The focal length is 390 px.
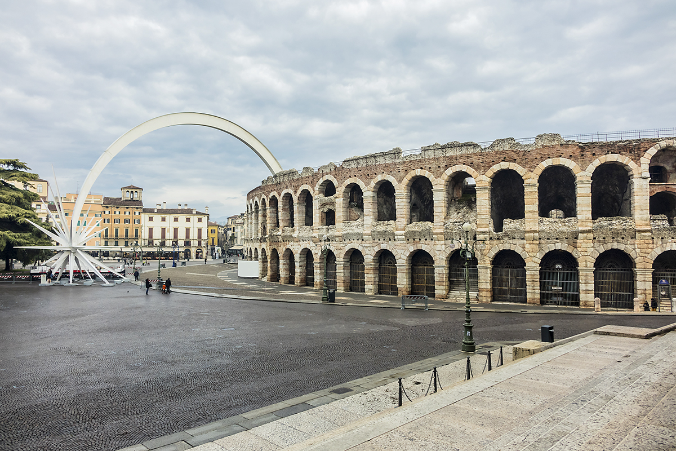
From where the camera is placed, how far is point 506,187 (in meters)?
32.3

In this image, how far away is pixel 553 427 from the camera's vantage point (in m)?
7.21

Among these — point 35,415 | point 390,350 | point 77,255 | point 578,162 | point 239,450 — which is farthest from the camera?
point 77,255

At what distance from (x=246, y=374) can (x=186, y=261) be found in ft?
236

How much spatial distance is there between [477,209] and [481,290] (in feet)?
19.7

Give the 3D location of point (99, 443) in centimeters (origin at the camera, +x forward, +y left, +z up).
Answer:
(753, 461, -423)

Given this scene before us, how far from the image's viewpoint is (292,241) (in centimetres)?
4078

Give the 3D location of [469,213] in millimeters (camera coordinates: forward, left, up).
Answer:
(30047, -10168, 893)

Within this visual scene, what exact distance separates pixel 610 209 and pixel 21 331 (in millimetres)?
38034

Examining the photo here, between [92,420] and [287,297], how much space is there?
23200mm

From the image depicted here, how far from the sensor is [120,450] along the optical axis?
285 inches

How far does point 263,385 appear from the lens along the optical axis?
10.9 metres

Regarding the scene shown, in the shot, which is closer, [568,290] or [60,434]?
[60,434]

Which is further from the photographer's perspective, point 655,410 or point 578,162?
point 578,162

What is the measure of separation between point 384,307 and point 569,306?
1264cm

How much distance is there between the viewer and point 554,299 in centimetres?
2748

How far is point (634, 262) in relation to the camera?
83.6ft

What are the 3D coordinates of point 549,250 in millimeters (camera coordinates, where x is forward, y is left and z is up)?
(27172, -14788, -1752)

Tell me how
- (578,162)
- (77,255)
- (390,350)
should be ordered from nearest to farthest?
(390,350), (578,162), (77,255)

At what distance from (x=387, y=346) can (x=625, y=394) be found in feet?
26.0

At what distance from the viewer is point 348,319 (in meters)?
21.7

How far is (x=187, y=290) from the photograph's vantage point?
121ft

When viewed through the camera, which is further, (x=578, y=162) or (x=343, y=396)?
(x=578, y=162)
